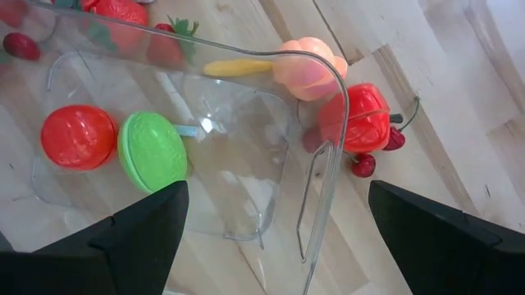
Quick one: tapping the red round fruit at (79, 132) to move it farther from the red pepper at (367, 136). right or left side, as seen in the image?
right
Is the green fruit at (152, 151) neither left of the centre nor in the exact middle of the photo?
no
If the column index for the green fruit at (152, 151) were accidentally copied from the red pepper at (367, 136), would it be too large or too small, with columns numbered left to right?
too large
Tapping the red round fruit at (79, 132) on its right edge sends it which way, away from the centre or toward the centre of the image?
away from the centre
